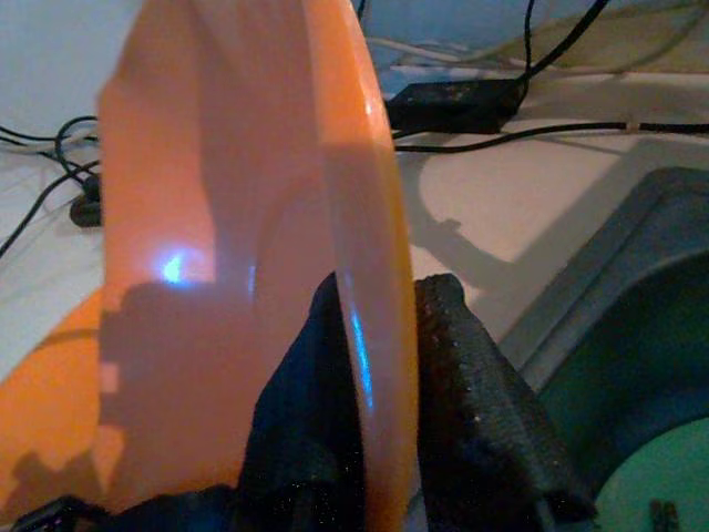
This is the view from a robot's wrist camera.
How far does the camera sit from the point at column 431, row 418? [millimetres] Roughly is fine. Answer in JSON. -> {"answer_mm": 63}
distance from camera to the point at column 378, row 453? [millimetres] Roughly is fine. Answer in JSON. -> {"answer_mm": 60}
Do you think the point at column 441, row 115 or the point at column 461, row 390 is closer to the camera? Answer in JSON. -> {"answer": "point at column 461, row 390"}
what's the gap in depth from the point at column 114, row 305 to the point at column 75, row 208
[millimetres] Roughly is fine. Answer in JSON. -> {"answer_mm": 296}
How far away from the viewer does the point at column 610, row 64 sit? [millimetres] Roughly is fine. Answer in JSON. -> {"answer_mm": 376}
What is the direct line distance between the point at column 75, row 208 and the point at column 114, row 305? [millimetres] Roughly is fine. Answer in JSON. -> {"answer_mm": 370}
